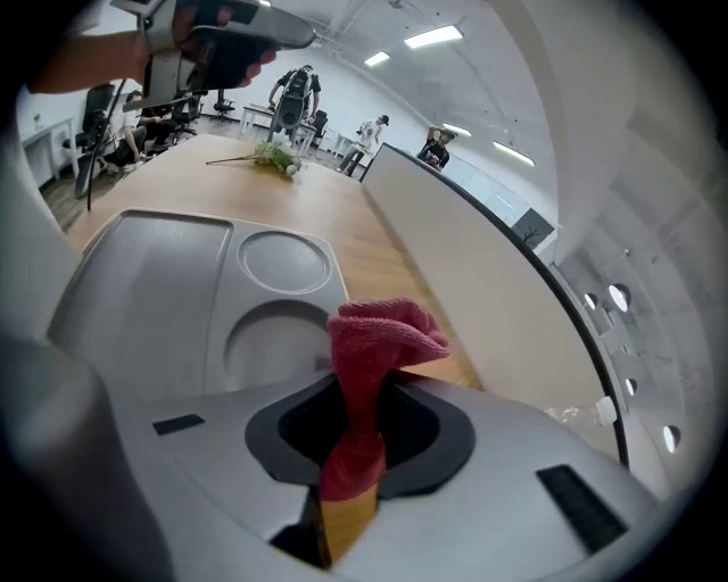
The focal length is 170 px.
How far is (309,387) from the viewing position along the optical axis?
75 mm

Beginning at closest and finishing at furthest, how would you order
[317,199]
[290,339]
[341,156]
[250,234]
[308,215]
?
[290,339]
[250,234]
[308,215]
[317,199]
[341,156]

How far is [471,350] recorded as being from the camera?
357 mm

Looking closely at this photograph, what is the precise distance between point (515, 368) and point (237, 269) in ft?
1.564

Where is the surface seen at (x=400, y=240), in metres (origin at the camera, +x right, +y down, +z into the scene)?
(0.122, -0.164, 0.576)

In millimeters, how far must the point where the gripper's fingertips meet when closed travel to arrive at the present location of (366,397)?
23

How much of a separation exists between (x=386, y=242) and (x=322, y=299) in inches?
15.74

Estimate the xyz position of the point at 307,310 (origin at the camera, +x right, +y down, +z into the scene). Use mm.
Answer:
(-47, 19, 135)

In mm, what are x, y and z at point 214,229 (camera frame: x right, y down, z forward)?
(-152, -59, 135)

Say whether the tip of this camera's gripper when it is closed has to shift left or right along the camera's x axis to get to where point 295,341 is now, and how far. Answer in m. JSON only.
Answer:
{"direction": "left", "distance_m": 0.044}

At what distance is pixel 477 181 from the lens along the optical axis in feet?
12.786

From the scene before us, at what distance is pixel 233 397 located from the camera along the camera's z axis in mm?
58

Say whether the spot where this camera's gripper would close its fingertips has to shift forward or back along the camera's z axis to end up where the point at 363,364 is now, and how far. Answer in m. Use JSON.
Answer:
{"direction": "back", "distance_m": 0.022}

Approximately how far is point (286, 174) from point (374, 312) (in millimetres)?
608

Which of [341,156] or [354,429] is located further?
[341,156]

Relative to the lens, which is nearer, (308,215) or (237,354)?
(237,354)

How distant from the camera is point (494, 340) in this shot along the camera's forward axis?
319mm

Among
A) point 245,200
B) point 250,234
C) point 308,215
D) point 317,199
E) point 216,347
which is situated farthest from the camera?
point 317,199

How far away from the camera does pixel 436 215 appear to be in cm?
47.3

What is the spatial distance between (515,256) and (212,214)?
60.6 cm

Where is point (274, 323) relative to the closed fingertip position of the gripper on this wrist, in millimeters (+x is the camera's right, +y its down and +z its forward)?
(-59, -27, 9)

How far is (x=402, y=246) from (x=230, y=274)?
1.663 feet

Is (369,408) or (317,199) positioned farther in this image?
(317,199)

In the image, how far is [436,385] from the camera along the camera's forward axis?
0.075m

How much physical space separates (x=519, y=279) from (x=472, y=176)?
5.605 m

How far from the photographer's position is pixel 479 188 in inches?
152.14

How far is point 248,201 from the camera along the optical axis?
310 millimetres
